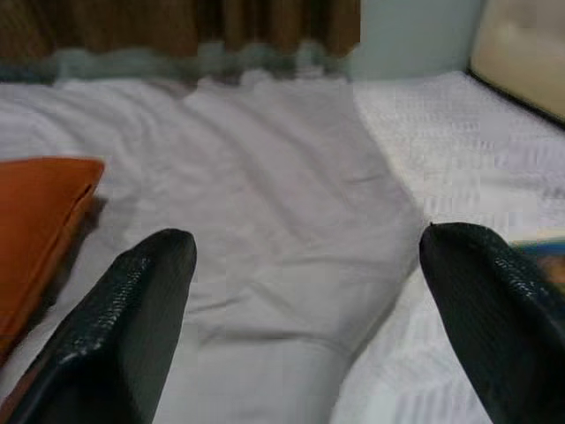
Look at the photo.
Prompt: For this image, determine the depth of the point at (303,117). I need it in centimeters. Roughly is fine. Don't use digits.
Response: Seventy-nine centimetres.

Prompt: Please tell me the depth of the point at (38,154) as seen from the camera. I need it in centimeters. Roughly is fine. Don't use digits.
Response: Sixty-seven centimetres.

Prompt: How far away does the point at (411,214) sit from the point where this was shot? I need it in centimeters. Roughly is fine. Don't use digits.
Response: Fifty-one centimetres.

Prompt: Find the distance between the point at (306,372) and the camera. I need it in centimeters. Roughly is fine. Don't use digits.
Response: Thirty-one centimetres.

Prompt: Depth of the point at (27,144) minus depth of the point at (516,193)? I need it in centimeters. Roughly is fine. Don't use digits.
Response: Ten centimetres.

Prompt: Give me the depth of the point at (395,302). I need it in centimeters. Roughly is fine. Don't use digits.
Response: Forty-three centimetres.

